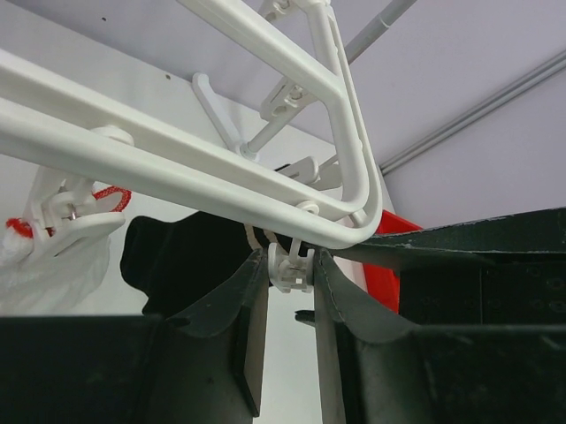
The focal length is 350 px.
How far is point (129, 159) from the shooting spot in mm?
80

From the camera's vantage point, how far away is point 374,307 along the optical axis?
8.3cm

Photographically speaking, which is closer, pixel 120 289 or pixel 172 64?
pixel 120 289

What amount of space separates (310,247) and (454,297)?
3.23 inches

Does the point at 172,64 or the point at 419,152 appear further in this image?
the point at 419,152

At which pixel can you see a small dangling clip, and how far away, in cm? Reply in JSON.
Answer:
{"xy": [291, 269], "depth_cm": 15.1}

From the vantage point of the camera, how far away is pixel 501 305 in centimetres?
15.7

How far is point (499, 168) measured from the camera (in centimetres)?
89.5

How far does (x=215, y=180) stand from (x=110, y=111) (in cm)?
3.2

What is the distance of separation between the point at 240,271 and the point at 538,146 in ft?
3.19

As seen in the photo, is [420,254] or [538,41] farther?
[538,41]

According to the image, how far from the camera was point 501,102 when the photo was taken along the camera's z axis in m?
0.90

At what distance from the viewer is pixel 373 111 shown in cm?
88.2

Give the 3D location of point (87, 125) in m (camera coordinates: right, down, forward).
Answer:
(-0.046, -0.020, 0.079)

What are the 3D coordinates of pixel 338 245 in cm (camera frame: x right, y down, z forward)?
(2.1, 1.4, 14.4)

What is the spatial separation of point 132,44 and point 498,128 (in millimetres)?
891

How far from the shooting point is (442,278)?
0.18m

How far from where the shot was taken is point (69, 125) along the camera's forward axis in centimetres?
7.2
